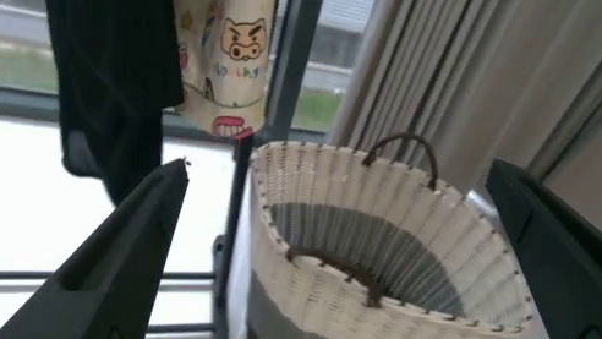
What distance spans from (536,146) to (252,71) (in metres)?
1.38

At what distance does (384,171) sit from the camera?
0.83m

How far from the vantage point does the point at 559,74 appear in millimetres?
1322

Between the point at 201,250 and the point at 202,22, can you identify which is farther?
the point at 201,250

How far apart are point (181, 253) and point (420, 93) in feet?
2.90

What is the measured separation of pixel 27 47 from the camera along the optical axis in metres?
1.35

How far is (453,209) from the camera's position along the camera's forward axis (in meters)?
0.79

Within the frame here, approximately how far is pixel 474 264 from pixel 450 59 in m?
0.71

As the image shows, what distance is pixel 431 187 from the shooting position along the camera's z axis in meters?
0.80

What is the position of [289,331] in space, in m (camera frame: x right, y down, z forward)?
(-0.019, 0.277, 0.673)

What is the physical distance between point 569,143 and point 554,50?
397 mm

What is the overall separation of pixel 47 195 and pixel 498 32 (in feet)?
4.68

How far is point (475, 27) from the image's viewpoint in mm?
1161

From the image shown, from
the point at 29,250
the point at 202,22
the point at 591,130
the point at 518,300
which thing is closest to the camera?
the point at 202,22

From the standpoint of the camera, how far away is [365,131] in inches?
53.74

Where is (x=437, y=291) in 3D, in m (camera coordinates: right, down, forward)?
(0.290, 0.259, 0.827)

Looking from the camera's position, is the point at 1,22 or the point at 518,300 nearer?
the point at 518,300

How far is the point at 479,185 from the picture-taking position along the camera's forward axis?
5.078 feet

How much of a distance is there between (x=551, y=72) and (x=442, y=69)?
401mm

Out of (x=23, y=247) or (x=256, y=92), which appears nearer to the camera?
(x=256, y=92)

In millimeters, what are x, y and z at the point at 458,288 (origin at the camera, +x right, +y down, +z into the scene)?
(314, 236, 777)

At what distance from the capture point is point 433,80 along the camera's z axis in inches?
49.81

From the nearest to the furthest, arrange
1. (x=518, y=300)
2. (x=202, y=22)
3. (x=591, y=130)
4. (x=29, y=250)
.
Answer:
(x=202, y=22)
(x=518, y=300)
(x=29, y=250)
(x=591, y=130)
